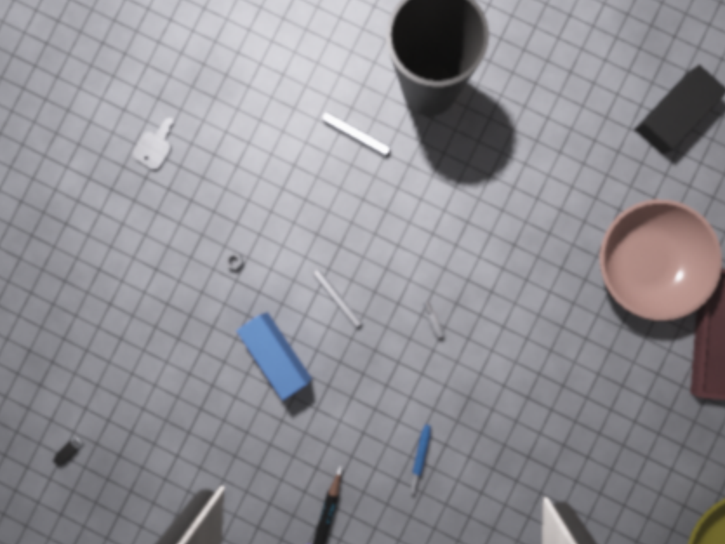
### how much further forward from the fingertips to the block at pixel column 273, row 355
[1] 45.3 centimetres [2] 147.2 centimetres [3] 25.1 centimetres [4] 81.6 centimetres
3

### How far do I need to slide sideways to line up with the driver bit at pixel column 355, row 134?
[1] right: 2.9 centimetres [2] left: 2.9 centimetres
2

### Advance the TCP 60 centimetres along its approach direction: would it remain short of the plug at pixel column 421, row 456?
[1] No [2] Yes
1

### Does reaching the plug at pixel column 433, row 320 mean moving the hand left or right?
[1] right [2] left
1

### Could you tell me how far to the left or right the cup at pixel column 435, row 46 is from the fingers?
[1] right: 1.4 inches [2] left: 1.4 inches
1

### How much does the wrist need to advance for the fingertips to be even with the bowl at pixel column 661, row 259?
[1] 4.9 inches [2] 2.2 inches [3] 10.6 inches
3

